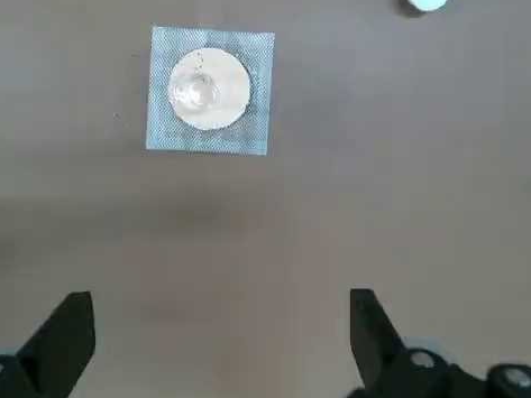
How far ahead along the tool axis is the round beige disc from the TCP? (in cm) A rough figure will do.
29
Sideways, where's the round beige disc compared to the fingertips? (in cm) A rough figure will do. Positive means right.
-3
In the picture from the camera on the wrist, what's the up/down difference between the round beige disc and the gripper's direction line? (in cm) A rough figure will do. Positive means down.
-8
